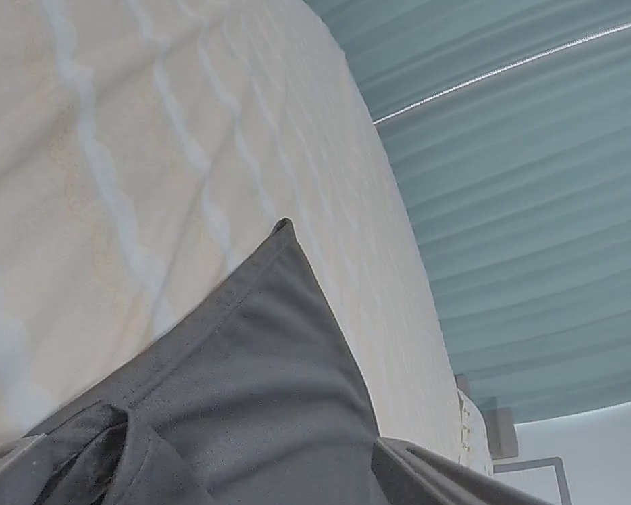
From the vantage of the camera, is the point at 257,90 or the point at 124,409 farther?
the point at 257,90

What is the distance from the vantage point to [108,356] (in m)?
0.121

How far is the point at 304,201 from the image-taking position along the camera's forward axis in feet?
1.220

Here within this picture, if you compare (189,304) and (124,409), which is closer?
(124,409)

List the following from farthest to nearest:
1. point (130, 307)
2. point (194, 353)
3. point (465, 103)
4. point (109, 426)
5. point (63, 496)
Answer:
point (465, 103), point (194, 353), point (130, 307), point (109, 426), point (63, 496)

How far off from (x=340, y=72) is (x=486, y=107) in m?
0.830

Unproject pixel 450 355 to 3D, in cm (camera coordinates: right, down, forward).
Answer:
(75.5, 53.8, 189.1)

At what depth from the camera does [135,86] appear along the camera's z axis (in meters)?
0.180

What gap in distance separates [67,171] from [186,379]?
11.2 cm

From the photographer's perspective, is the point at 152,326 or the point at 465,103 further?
the point at 465,103

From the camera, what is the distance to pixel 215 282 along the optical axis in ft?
0.656

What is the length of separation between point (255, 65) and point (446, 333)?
1.783m

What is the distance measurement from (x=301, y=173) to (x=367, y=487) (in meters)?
0.344

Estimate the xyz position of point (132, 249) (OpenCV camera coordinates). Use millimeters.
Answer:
(-85, -2, 149)

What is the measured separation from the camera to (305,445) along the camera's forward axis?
0.238 meters

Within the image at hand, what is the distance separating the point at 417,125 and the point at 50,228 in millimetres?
1660

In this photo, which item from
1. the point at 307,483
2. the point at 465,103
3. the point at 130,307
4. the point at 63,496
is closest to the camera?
the point at 63,496

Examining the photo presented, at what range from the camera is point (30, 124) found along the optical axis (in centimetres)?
11.0

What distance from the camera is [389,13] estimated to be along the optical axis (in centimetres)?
144.8

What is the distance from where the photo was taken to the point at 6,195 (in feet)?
0.314

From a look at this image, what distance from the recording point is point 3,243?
92 millimetres

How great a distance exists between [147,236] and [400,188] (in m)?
1.620

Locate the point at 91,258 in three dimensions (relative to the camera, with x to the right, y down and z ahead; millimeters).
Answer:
(-93, 2, 126)
